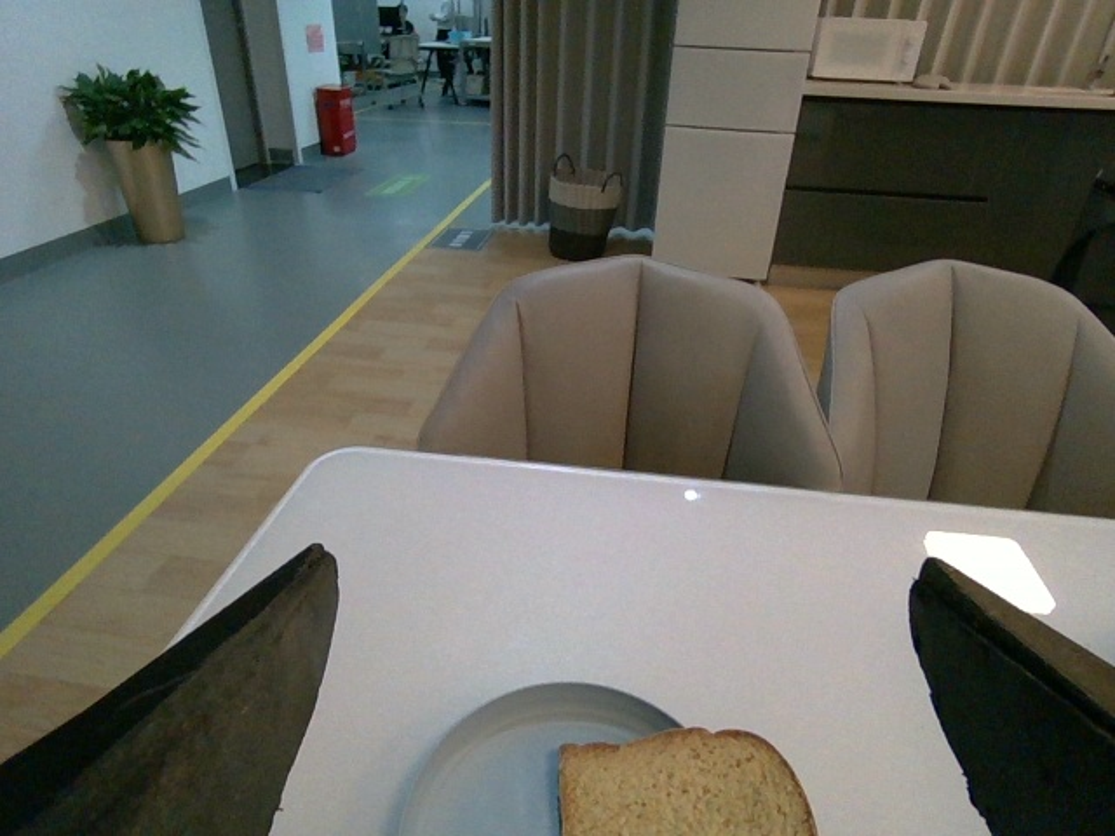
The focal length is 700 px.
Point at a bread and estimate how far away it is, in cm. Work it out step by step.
Position in the image: (687, 788)
Edges: (558, 782), (798, 782)
Size in the image = 798 - 558 = 240 px
Actual size ≈ 14.4 cm
Distance = focal length * actual size / size in the image = 700 * 14.4 / 240 = 42.0 cm
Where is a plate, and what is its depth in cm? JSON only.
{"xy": [486, 767], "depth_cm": 45.5}
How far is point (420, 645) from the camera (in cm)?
55.3
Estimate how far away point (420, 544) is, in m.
0.670
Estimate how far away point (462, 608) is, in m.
0.593
